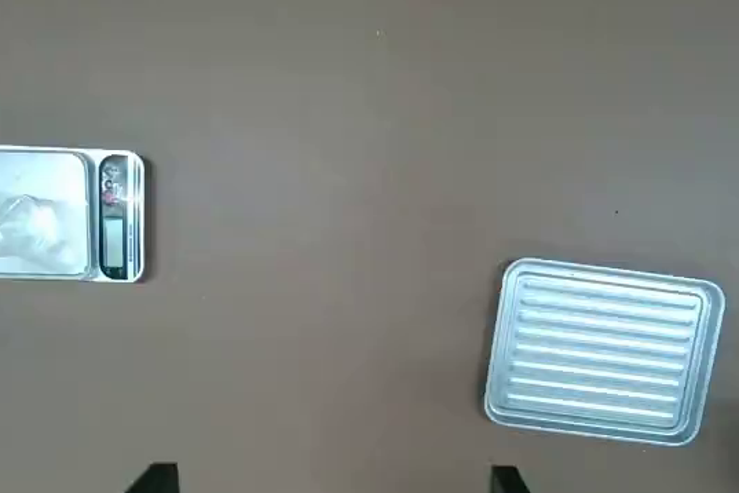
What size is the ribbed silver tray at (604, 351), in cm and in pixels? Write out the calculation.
Real span ~ 25.6 cm
Edges: (495, 338), (712, 366)
Span in the image = sqrt((712 - 495)**2 + (366 - 338)**2) = 219 px
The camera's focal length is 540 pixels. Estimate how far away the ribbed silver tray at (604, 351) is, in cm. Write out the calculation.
Depth = focal length * real span / span in the image = 540 * 25.6 / 219 = 63.1 cm
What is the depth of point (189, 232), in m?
0.622
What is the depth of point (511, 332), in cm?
62.1
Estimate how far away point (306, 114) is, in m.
0.604
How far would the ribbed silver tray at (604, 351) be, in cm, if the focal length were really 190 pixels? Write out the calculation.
Depth = focal length * real span / span in the image = 190 * 25.6 / 219 = 22.2 cm
